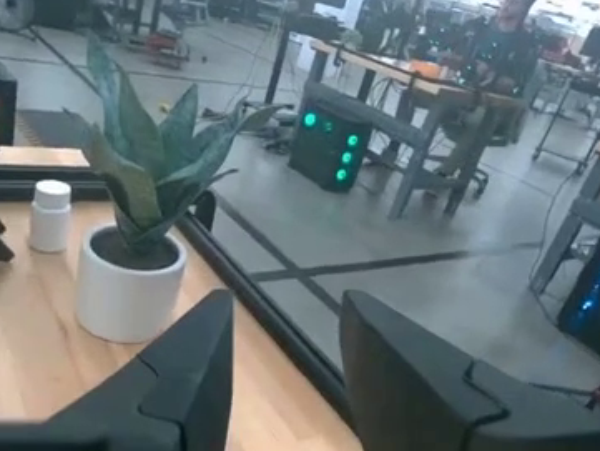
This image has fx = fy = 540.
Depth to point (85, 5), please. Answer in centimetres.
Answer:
474.4 cm
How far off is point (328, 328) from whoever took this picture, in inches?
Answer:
88.2 in
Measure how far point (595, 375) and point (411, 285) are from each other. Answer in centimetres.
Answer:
88.2 cm
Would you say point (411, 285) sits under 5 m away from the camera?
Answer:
yes
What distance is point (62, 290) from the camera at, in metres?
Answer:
0.501 m
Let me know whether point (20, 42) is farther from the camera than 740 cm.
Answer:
no
